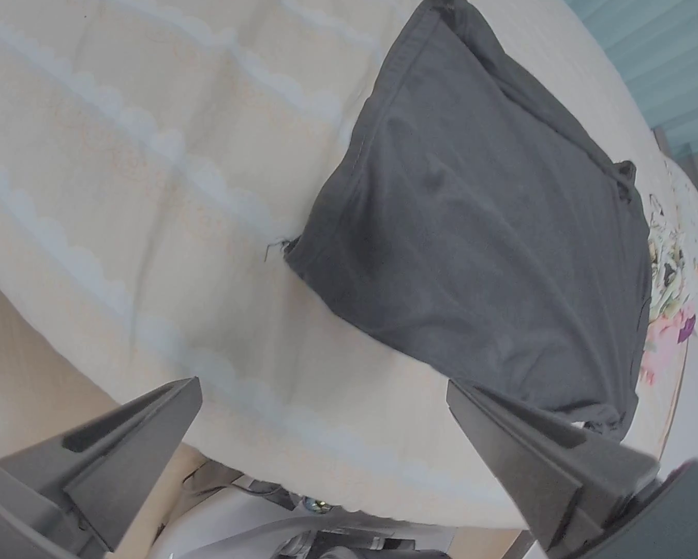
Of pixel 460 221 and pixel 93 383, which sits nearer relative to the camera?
pixel 93 383

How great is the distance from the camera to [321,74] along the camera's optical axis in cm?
14.3

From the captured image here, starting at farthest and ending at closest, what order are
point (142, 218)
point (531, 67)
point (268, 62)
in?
point (531, 67)
point (268, 62)
point (142, 218)

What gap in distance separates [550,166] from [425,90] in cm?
16.1

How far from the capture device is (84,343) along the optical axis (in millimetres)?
99

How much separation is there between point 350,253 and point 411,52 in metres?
0.174

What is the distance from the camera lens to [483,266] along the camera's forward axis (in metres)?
0.179

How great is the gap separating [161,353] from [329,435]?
9.9 centimetres

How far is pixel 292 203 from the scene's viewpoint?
13.5 centimetres

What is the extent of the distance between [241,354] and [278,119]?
0.129 meters

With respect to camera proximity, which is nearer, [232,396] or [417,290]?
[232,396]

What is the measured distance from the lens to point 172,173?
11.2cm

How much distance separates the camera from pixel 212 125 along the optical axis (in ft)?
0.391

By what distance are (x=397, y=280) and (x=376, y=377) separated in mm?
56

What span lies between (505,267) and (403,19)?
0.743ft

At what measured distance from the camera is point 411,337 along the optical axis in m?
0.155

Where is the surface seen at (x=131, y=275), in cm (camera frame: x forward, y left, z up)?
(10.5, 10.4, 0.0)

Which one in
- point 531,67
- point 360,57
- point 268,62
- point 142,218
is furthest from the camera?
point 531,67

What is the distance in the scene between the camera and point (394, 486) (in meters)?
0.156

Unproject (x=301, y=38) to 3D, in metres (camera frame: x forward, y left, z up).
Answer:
(0.138, 0.029, 0.162)

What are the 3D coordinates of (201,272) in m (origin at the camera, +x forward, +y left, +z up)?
(0.118, 0.071, 0.002)

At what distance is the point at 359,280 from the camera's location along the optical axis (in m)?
0.142
